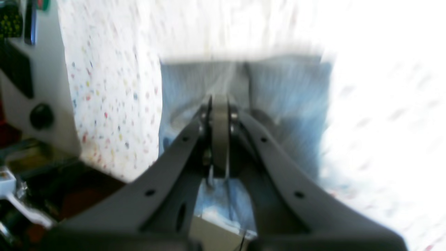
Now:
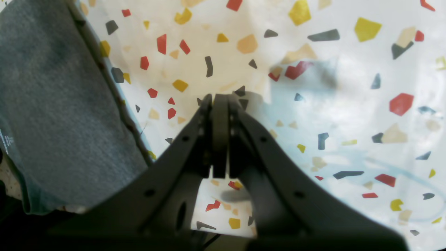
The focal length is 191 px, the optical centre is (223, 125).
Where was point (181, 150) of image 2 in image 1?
on the gripper
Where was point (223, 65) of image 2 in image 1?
out of view
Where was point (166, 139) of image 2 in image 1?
[345, 187]
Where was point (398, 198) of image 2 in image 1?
out of view
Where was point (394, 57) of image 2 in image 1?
out of view
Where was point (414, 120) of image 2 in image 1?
out of view
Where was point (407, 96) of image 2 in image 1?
out of view
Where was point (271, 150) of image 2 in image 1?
on the gripper
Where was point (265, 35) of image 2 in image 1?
out of view
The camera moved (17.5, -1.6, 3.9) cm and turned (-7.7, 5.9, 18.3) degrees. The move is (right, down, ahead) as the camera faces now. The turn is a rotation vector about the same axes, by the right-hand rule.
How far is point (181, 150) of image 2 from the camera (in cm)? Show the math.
Same point in image 1: it moves with the camera, so can't triangulate
Depth by eye ≈ 7.7 cm
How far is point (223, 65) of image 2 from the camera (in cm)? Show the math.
Same point in image 1: out of view, so can't triangulate
Depth by eye ≈ 13.7 cm
